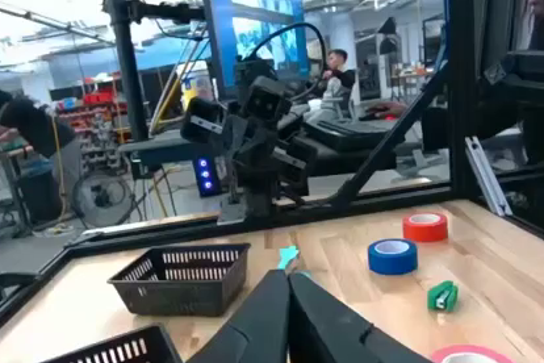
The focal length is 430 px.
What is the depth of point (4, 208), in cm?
377.6
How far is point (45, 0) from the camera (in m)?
3.899
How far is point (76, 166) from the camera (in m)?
3.474
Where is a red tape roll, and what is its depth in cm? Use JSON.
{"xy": [425, 225], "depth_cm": 55.1}
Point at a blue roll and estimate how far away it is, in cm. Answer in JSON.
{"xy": [393, 253], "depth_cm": 48.9}
